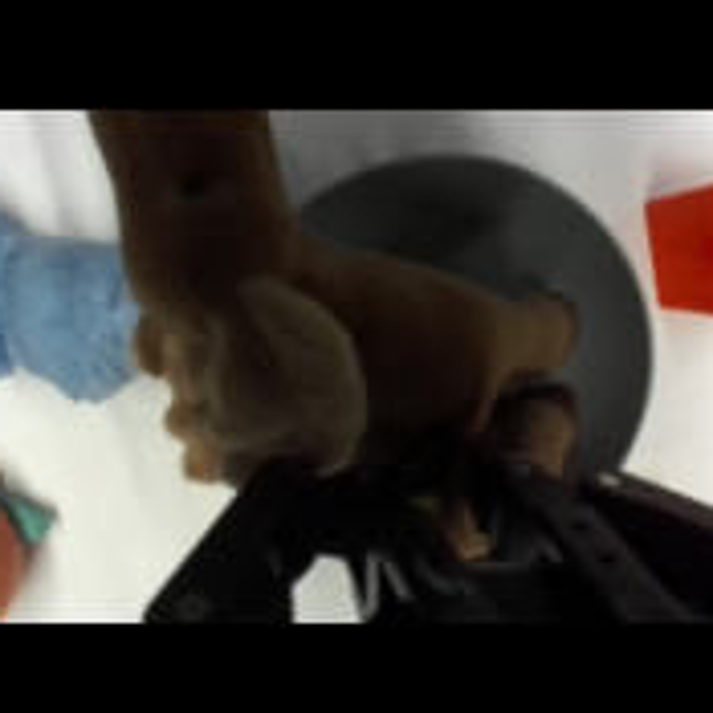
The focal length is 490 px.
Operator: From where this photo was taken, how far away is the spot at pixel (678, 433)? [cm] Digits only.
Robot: 26.8
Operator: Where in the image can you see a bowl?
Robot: (592, 307)
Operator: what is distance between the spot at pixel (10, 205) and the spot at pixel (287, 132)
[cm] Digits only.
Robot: 13.8
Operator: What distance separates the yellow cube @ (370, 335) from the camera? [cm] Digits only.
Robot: Can't see any yellow cube
